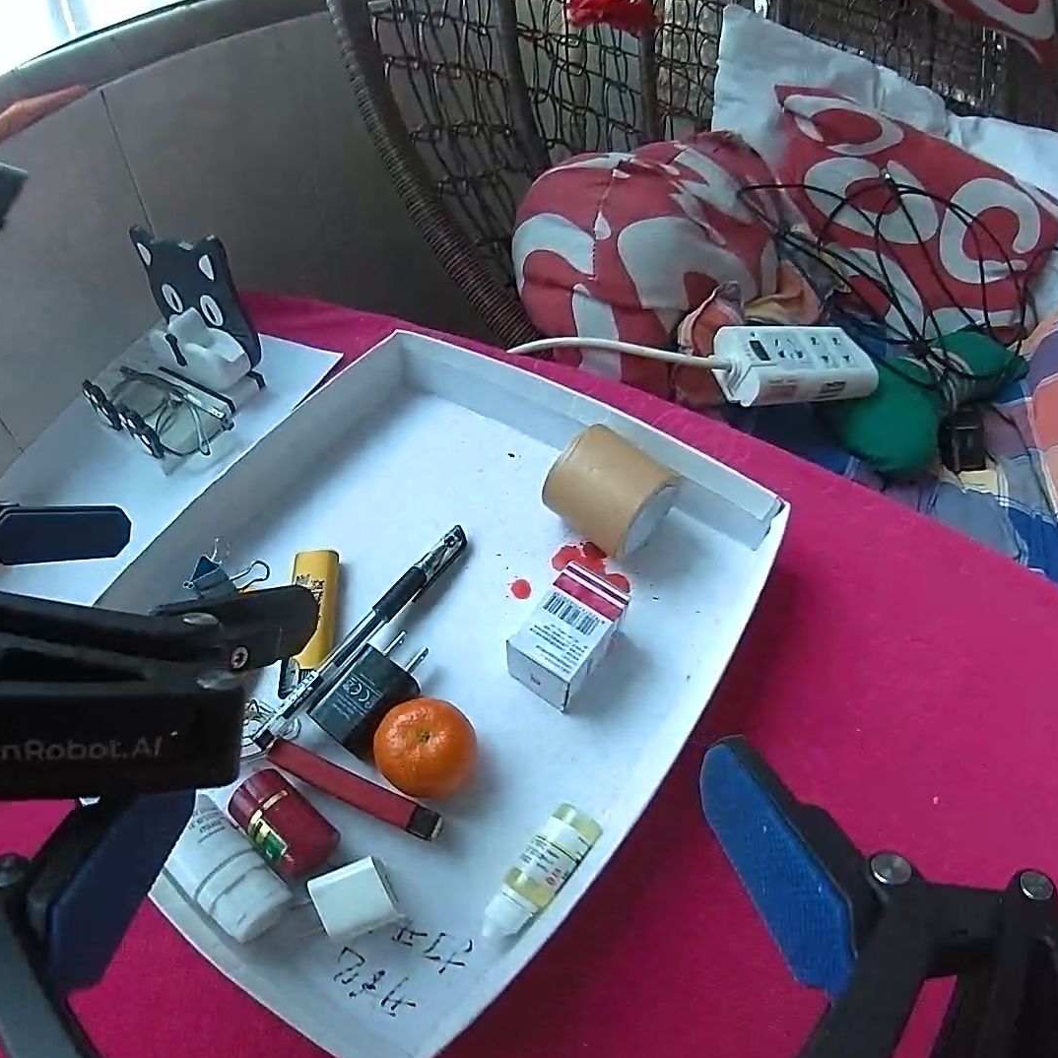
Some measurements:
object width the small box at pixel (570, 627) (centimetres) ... 3.4
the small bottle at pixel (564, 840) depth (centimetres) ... 21.1
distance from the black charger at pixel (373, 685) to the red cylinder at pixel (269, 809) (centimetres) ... 6.8
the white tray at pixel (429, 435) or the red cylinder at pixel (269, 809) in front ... red cylinder
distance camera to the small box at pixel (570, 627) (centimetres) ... 24.3
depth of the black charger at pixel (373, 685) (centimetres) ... 25.1
